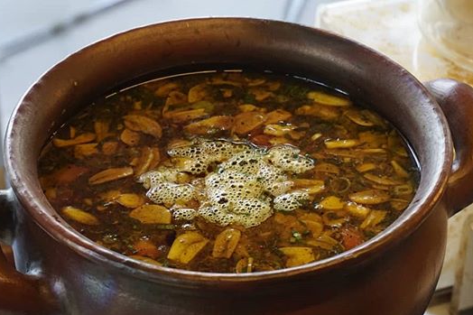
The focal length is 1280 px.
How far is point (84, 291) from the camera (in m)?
0.77
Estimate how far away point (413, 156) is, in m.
0.88
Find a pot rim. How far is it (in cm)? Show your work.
Pixel: (202, 277)
Edges: (14, 194), (444, 187)
Size in the image = √((444 - 14)² + (194 - 187)²) = 430 px
Physical size ≈ 25.2 cm
Depth = focal length · physical size / size in the image = 1280 · 25.2 / 430 = 75.0 cm
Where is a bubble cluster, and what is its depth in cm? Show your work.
Pixel: (229, 181)
Edges: (141, 181), (312, 167)
Size in the image = √((312 - 141)² + (181 - 167)²) = 172 px
Physical size ≈ 11.7 cm
Depth = focal length · physical size / size in the image = 1280 · 11.7 / 172 = 87.1 cm
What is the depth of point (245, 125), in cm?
92.8
